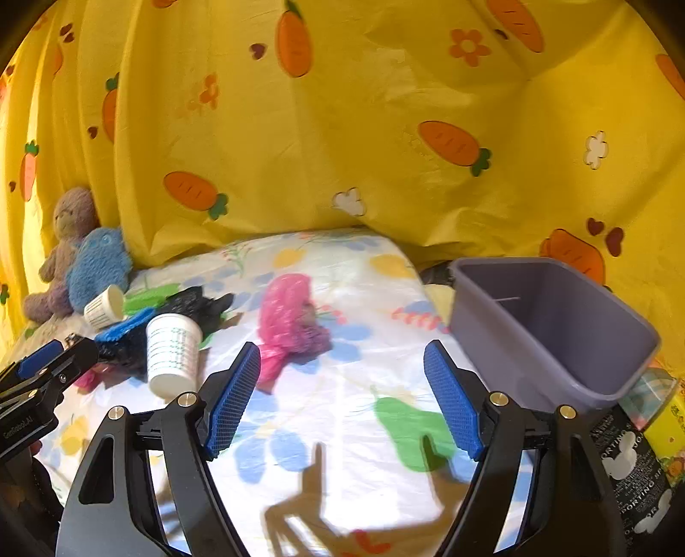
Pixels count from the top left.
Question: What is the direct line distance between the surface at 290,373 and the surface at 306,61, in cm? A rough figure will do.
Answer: 44 centimetres.

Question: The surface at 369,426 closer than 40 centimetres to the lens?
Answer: Yes.

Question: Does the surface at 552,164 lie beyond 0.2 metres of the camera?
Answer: Yes.

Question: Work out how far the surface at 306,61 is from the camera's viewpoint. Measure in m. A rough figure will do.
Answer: 0.31 metres.

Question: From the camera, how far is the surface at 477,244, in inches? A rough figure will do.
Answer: 21 inches.

